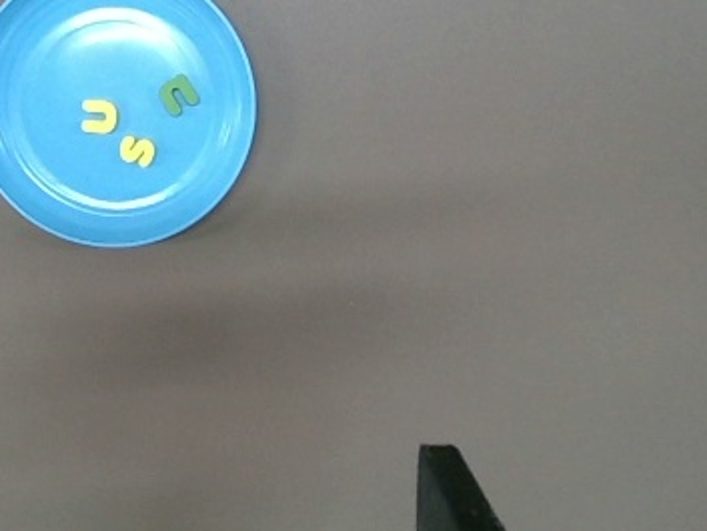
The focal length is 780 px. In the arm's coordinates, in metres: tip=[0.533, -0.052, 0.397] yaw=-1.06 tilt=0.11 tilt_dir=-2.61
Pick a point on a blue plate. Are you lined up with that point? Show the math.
Blue plate: pixel (111, 91)
Spot straight below the gripper: (224, 151)
Offset right in the image ~ -0.079 m
Offset up in the image ~ 0.043 m
Image right, in the arm's axes = (cos(yaw), sin(yaw)) = (cos(-1.06), sin(-1.06)) = (0.489, -0.872)
Image up, in the arm's axes = (-sin(yaw), cos(yaw)) = (0.872, 0.489)
Move = offset right * image right + offset up * image up = -0.079 * (0.489, -0.872) + 0.043 * (0.872, 0.489) = (-0.001, 0.090) m
Target = tip + move = (0.533, -0.052) + (-0.001, 0.090) = (0.532, 0.038) m
Distance to move = sqrt((-0.001)**2 + 0.090**2) = 0.090 m
Lined up (within 0.02 m)? 0.090 >= 0.02, so no
